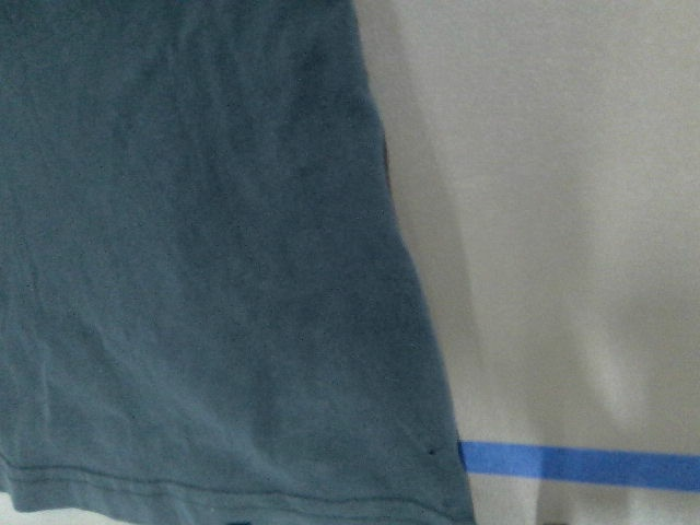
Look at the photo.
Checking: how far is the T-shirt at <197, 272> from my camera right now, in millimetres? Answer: 175 mm
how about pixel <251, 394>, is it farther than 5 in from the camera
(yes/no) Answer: yes
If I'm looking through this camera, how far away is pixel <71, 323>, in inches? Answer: 8 in
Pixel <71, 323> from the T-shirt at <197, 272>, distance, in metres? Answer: 0.07 m
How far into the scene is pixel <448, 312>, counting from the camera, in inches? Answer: 6 in
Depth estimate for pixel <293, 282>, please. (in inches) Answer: 6 in
